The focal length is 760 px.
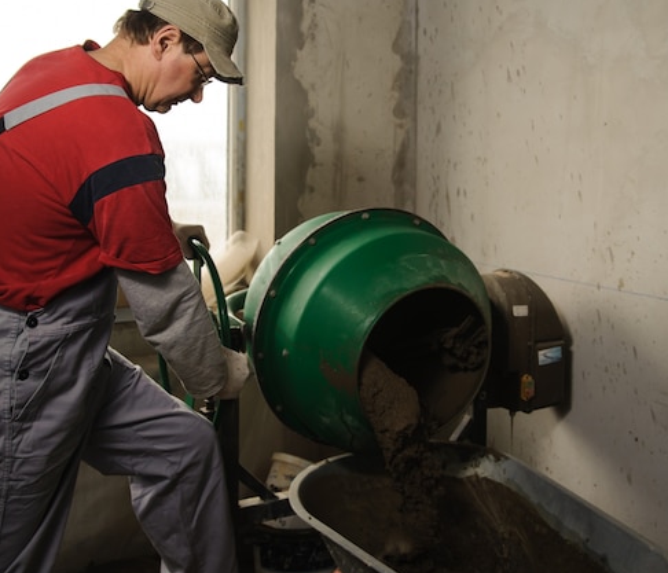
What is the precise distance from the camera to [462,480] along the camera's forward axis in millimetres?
1823

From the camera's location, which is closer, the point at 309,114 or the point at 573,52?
the point at 573,52

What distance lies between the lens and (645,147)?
1.87m

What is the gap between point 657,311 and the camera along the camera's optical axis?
185 cm

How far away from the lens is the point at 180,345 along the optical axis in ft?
4.80

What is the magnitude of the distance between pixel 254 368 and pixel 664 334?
98cm

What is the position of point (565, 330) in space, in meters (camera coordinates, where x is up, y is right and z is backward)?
(-0.12, 0.65, -2.13)

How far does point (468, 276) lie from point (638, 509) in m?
0.80

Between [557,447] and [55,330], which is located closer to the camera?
[55,330]

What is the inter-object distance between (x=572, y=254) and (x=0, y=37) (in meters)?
1.79

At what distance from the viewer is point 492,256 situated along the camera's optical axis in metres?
2.42

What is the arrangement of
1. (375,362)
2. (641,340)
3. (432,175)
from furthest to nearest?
(432,175) > (641,340) > (375,362)

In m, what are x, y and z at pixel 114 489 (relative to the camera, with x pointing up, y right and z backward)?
(-0.62, -0.67, -2.28)

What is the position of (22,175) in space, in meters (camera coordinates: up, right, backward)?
(0.20, -0.56, -1.35)

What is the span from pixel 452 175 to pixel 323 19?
70 centimetres

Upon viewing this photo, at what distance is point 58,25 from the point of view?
2333 millimetres

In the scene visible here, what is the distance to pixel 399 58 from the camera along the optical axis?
277 centimetres

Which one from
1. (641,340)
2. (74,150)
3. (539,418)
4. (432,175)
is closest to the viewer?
(74,150)

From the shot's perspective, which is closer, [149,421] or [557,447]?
[149,421]

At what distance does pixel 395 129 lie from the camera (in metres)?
2.80

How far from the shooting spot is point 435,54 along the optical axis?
2666 millimetres

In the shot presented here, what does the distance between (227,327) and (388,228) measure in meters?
0.44

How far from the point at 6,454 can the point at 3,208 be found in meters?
0.46
